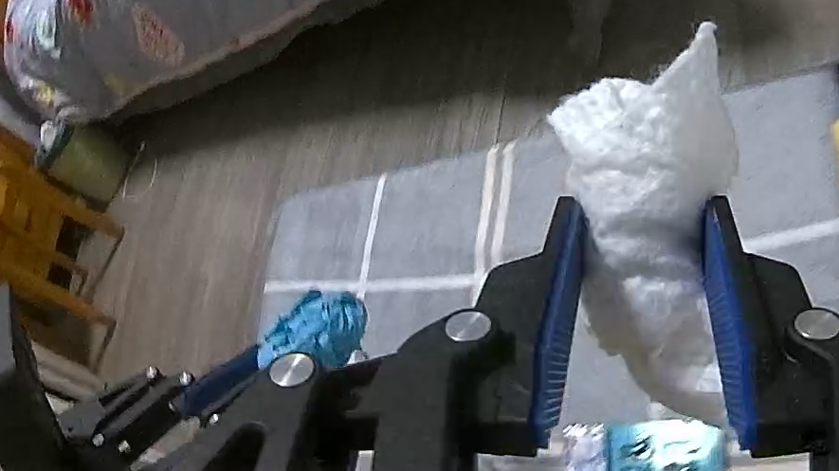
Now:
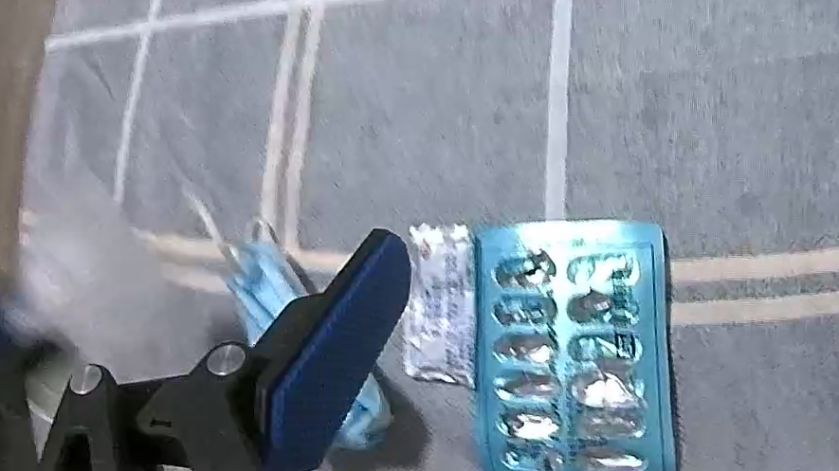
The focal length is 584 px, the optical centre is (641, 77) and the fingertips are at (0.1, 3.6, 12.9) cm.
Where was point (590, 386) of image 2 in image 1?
out of view
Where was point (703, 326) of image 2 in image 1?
out of view
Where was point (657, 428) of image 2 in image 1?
out of view
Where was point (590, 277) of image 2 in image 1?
[676, 453]
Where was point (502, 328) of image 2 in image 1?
out of view
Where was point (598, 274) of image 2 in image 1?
[681, 451]
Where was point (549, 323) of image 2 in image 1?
out of view
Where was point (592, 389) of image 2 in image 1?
out of view
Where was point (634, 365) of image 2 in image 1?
out of view
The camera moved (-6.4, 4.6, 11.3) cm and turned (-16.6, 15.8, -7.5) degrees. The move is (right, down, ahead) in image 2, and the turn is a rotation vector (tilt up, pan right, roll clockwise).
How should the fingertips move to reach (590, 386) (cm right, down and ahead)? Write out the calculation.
In image 1: out of view, so can't triangulate
Estimated depth ≈ 17.3 cm
Right of the camera ≈ -1.7 cm
Down from the camera ≈ 10.2 cm
From the fingertips = (right, down, depth) - fingertips = (-1.7, 10.2, 17.3) - (0.1, 3.6, 12.9) = (-1.8, 6.6, 4.4) cm
Between the fingers? no
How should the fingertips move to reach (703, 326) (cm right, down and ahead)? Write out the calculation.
In image 1: out of view, so can't triangulate
Estimated depth ≈ 18.6 cm
Right of the camera ≈ 2.1 cm
Down from the camera ≈ 8.5 cm
From the fingertips = (right, down, depth) - fingertips = (2.1, 8.5, 18.6) - (0.1, 3.6, 12.9) = (2.0, 4.9, 5.7) cm
Between the fingers? no
